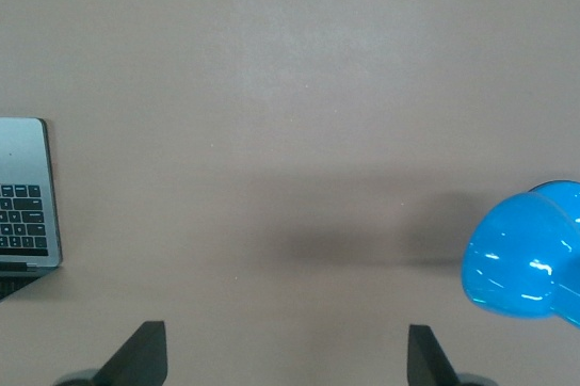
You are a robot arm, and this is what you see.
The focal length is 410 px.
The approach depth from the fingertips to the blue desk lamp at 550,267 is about 6 in.
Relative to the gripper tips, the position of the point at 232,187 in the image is higher.
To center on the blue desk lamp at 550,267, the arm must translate right.
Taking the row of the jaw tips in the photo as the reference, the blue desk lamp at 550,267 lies above it.
